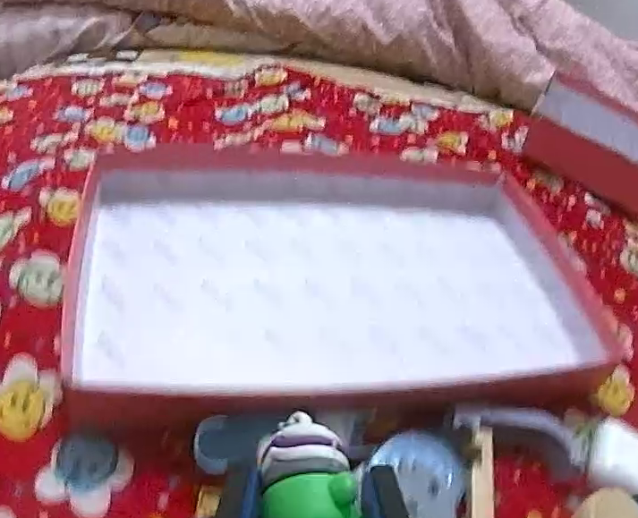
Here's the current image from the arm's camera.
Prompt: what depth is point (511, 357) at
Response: 28.8 cm

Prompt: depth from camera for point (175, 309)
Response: 26.4 cm

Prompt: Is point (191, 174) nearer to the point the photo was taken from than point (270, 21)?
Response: yes

